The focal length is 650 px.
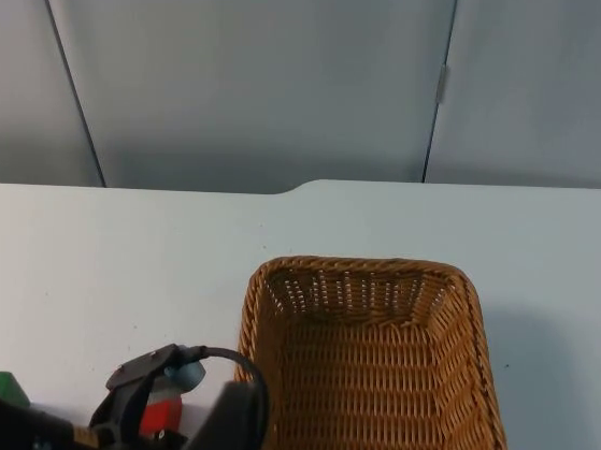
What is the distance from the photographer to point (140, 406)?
40.6 cm

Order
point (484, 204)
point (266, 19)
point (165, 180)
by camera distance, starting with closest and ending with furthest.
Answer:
point (266, 19)
point (484, 204)
point (165, 180)

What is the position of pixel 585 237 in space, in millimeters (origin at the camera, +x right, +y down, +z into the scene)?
(302, 14, 710)

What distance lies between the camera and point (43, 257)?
688 mm

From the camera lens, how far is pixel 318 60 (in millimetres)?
704

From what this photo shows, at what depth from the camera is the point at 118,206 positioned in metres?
0.743

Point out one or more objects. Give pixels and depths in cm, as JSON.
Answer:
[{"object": "grey partition wall", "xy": [265, 75], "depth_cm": 72.1}]

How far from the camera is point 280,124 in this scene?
2.513ft

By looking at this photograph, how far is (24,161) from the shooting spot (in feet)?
2.740

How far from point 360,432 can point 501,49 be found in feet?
1.333

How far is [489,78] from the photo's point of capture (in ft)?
2.318

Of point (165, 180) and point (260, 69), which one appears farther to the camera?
point (165, 180)

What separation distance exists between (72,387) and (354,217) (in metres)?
0.342

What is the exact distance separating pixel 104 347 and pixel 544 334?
1.348ft

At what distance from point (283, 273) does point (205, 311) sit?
0.097m

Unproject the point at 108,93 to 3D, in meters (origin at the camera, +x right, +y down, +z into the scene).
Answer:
(-0.219, -0.149, 0.753)

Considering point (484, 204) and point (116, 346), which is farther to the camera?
point (484, 204)

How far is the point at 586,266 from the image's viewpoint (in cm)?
68.0
